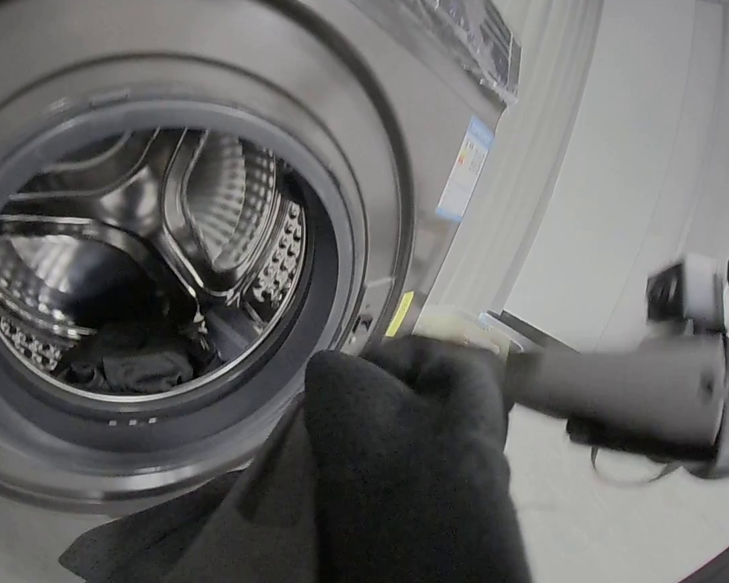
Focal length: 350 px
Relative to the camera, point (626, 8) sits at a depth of 1.702 meters.
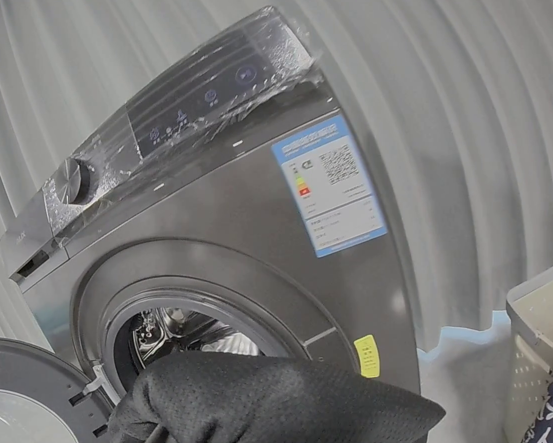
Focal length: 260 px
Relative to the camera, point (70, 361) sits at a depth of 0.331 meters.
